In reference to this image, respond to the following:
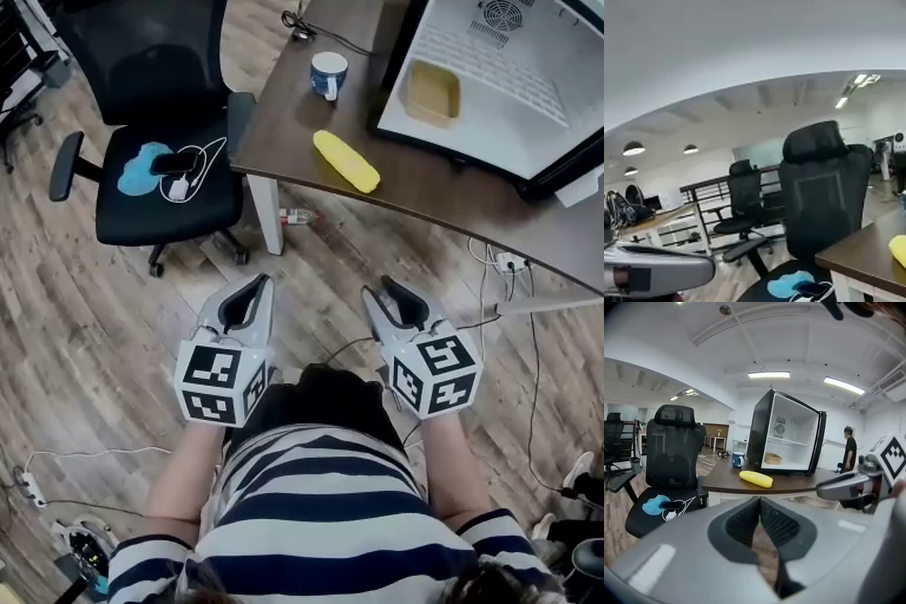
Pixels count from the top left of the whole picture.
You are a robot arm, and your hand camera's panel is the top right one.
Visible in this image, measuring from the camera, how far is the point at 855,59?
8.772 ft

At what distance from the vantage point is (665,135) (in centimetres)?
495.9

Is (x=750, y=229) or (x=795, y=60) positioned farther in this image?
(x=795, y=60)

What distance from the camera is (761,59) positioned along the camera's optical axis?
288.0cm

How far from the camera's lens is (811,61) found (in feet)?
9.091

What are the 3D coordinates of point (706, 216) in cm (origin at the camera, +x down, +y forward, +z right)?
(95.2, 317.1, -76.5)

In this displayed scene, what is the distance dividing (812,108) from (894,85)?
195.2 centimetres

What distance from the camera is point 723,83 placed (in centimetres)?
294.8

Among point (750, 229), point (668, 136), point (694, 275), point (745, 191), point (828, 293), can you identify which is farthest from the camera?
point (668, 136)

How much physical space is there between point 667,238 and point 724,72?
8.747ft

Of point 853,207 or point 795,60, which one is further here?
point 795,60

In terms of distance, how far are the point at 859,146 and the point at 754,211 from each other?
196.5 centimetres

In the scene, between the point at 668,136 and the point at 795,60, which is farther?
the point at 668,136

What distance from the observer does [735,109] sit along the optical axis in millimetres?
4832

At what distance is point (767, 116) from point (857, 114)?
2140 mm

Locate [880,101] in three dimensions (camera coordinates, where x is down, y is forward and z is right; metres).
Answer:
(-1.368, 4.450, 2.866)

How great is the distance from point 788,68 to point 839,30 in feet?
3.062

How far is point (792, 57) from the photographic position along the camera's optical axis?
2.815 meters

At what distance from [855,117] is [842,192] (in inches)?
176.89

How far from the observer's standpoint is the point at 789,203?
1.054m

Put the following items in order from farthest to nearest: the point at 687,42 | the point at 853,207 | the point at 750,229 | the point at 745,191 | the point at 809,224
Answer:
1. the point at 687,42
2. the point at 745,191
3. the point at 750,229
4. the point at 809,224
5. the point at 853,207

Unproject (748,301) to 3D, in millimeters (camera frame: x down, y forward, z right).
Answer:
(625, 763, -72)

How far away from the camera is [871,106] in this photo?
472.2cm
